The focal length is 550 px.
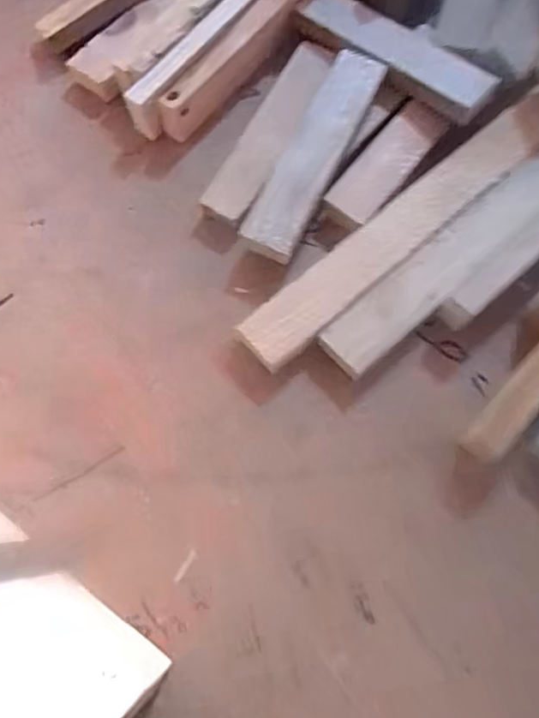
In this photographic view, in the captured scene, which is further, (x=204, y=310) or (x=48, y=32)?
(x=48, y=32)

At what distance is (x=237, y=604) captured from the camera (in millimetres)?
323

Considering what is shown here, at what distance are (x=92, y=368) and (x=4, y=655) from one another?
0.547 ft

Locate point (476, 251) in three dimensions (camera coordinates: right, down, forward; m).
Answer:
(0.132, -0.069, 0.350)

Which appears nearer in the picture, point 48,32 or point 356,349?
point 356,349

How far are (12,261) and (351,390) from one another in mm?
254

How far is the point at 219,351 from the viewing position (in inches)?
14.41

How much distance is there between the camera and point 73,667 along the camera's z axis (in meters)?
0.314

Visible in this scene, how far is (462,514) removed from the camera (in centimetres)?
32.8

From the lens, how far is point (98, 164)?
0.411 metres

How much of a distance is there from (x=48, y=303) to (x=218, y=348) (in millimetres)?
124

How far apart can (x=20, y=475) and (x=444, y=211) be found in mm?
320

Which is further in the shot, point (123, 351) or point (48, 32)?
point (48, 32)

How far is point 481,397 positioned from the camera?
1.146ft

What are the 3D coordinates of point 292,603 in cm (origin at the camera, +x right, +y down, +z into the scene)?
(1.3, 13.8, 32.2)

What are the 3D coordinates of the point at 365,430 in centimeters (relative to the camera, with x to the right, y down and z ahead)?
(5.9, 4.4, 34.5)

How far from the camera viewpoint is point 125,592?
1.073 ft

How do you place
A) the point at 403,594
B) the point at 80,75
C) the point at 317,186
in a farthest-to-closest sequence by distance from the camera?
1. the point at 80,75
2. the point at 317,186
3. the point at 403,594

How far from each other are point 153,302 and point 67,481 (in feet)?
0.414

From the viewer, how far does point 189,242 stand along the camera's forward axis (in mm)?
390

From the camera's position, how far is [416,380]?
35.4 cm

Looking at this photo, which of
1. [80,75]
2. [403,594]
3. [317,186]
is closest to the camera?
[403,594]

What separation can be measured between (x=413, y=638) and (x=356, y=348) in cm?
16.6
